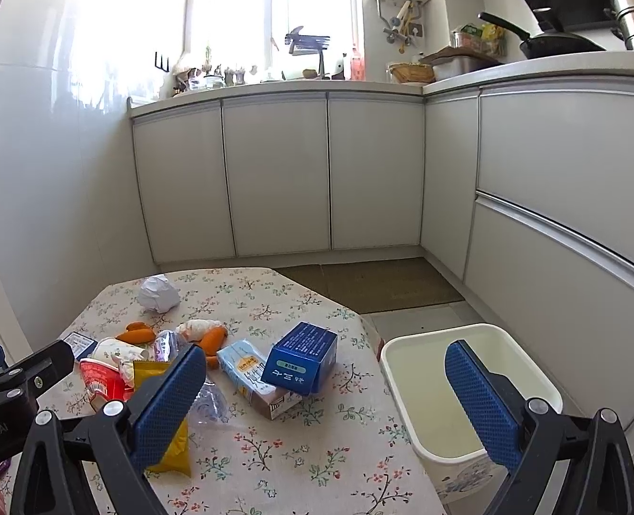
**I'd like the distance from the camera to the spot at (326, 383). In centimeters, please. Just the number.**
35.0

**depth check: the spot at (419, 486) vs the spot at (153, 86), which is farther**
spot at (153, 86)

**Could you estimate how far the spot at (274, 446) is from the camera? In centimeters, please. Just the number.**
26.5

